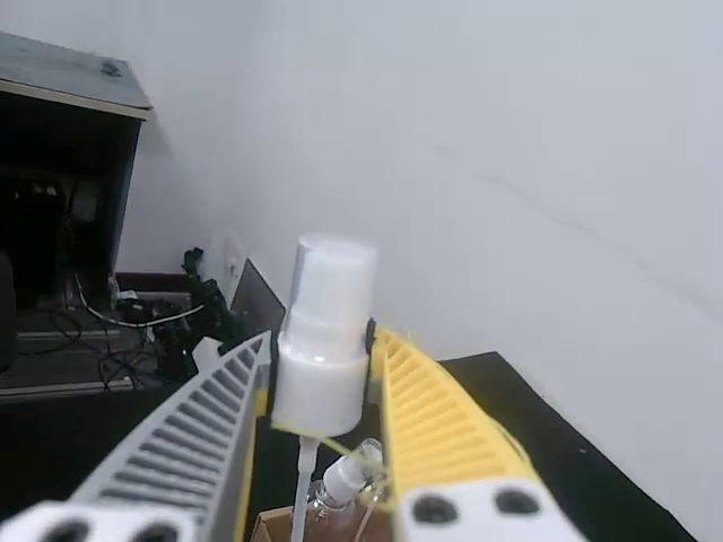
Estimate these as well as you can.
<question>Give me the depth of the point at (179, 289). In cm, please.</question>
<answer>150.0 centimeters.</answer>
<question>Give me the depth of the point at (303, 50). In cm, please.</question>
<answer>118.1 centimeters.</answer>
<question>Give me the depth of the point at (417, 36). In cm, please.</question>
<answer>90.7 centimeters.</answer>
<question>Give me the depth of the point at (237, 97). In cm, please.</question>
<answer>137.1 centimeters.</answer>
